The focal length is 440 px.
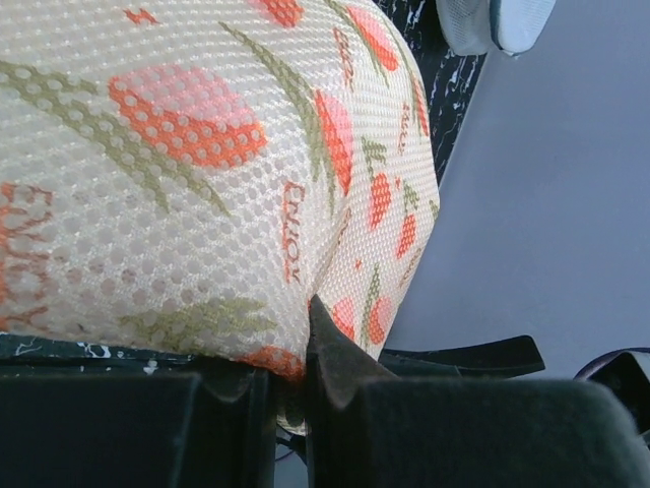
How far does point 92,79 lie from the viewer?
7.2cm

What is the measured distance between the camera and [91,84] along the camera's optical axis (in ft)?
0.236

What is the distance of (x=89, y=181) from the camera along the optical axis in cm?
7.0

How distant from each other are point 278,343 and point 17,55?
68mm

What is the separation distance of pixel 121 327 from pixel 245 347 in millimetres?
23

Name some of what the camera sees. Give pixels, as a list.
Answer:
- cream floral mesh laundry bag (158, 173)

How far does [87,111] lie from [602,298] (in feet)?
2.435

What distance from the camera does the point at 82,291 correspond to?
0.230 feet

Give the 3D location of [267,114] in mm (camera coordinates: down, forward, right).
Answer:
(-27, 92, -12)

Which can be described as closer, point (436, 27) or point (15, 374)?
point (15, 374)

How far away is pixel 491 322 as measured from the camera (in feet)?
2.445

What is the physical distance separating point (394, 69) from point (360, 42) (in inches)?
1.13

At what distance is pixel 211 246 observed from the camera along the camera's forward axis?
80 mm

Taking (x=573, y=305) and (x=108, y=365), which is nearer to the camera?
(x=108, y=365)

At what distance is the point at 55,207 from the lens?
6.7 cm

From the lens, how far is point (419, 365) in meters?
0.270

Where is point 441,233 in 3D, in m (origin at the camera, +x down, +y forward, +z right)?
(-0.020, 0.834, 0.215)

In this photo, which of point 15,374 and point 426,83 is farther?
point 426,83
